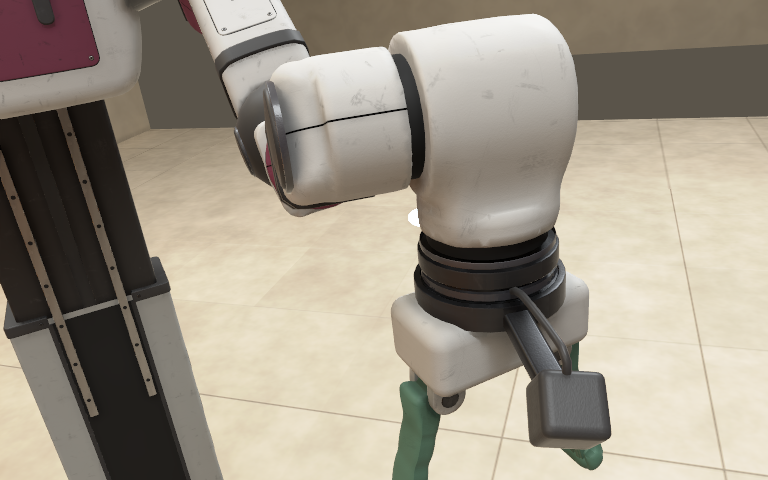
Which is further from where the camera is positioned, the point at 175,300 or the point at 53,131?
the point at 175,300

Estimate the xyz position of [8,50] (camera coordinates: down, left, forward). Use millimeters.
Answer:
(-166, 330, 554)

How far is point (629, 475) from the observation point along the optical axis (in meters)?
1.585

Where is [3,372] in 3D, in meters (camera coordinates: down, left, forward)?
(0.489, 1.405, 2.328)

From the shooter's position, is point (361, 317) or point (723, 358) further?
point (361, 317)

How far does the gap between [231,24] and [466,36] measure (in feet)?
1.046

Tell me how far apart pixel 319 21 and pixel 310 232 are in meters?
5.312

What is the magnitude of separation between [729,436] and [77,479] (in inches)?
61.54

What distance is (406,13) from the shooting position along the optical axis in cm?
741.8

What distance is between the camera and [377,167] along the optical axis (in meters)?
0.234

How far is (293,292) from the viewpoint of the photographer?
265.4cm

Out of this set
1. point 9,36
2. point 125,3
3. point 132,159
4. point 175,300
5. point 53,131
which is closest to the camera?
point 9,36

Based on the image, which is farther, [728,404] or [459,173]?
[728,404]

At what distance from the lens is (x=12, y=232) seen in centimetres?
76.7

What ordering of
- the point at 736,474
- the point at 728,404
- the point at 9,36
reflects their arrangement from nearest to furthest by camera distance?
the point at 9,36, the point at 736,474, the point at 728,404

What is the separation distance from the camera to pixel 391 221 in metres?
3.239

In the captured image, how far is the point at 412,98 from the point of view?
231mm

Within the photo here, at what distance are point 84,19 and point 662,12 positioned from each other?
7.128 metres

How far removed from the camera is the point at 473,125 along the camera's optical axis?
0.751ft

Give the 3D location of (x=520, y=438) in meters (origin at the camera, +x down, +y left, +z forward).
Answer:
(0.548, -0.377, 1.742)

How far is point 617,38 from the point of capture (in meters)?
6.816

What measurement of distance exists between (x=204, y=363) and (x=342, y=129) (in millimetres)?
2165

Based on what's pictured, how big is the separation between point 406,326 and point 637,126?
4433mm
